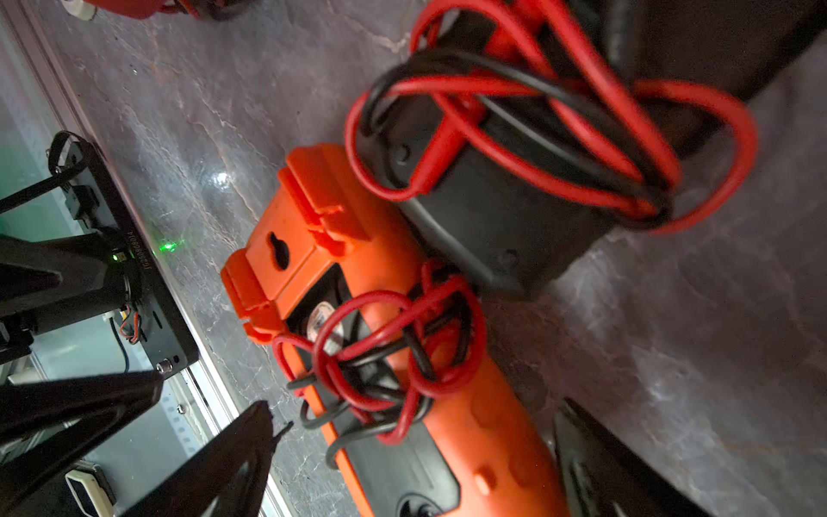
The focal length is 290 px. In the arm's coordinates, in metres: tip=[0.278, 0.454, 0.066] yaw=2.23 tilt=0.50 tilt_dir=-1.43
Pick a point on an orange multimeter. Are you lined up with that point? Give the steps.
Orange multimeter: pixel (363, 315)
Where the gripper would land: (410, 418)
Gap right in the picture ≈ -0.019 m
Gap up in the picture ≈ 0.029 m
Picture right, in the arm's axes = (cos(yaw), sin(yaw)) = (cos(2.23), sin(2.23)) = (-0.612, 0.790)
Picture up, in the arm's axes = (-sin(yaw), cos(yaw)) = (-0.790, -0.612)
Move = gap right · picture right + gap up · picture up = -0.019 · (-0.612, 0.790) + 0.029 · (-0.790, -0.612) = (-0.011, -0.033) m
New position = tip + move = (0.278, 0.454) + (-0.011, -0.033) = (0.267, 0.421) m
Distance to move = √((-0.011)² + (-0.033)²) = 0.035 m
Lined up (within 0.02 m)? 0.035 ≥ 0.02, so no
